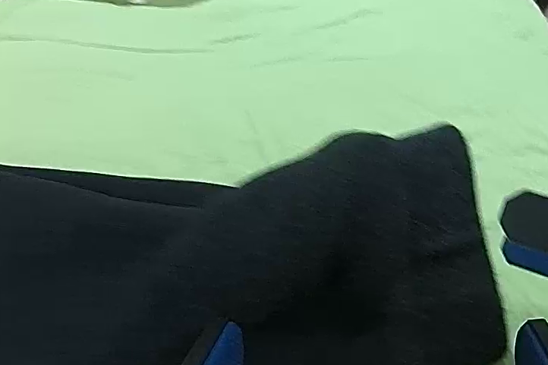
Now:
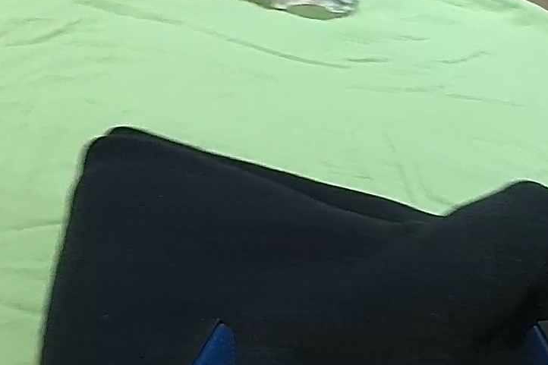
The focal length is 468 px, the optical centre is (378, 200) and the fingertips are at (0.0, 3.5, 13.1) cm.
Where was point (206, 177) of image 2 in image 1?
[4, 193]
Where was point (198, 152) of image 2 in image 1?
[0, 168]
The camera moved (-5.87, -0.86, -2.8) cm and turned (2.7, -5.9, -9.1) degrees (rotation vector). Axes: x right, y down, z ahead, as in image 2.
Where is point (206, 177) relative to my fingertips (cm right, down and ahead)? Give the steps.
In image 1: (4, 193)
Lens distortion: too large to triangulate
Depth by eye ≈ 17.4 cm
Right of the camera ≈ -6.7 cm
Down from the camera ≈ -0.9 cm
Offset = (right, down, depth) - fingertips = (-6.7, -0.9, 17.4) - (0.0, 3.5, 13.1) = (-6.7, -4.4, 4.3) cm
Would closing now pinch that exact spot? no
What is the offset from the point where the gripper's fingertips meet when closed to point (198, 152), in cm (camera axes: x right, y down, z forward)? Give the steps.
In image 1: (0, 168)
Lens distortion: too large to triangulate
Depth by eye ≈ 18.2 cm
Right of the camera ≈ -7.4 cm
Down from the camera ≈ -2.0 cm
Offset = (right, down, depth) - fingertips = (-7.4, -2.0, 18.2) - (0.0, 3.5, 13.1) = (-7.4, -5.5, 5.1) cm
Would closing now pinch that exact spot? no
